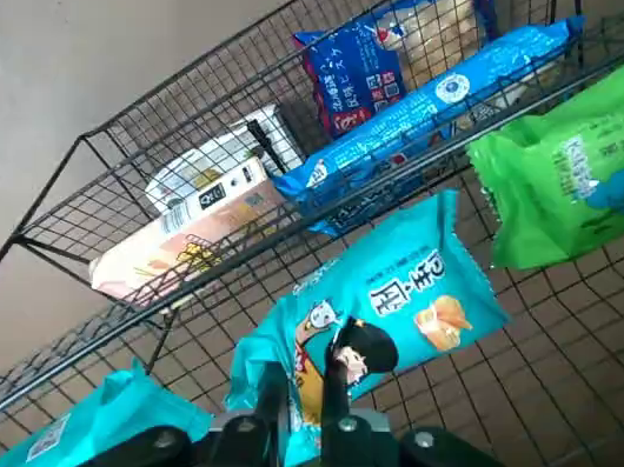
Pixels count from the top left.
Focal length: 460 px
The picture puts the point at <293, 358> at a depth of 15 cm.
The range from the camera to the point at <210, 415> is 21 cm.
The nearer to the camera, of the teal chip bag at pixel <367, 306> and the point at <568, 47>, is the teal chip bag at pixel <367, 306>.
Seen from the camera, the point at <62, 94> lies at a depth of 49 cm.
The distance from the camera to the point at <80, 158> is 52 cm.
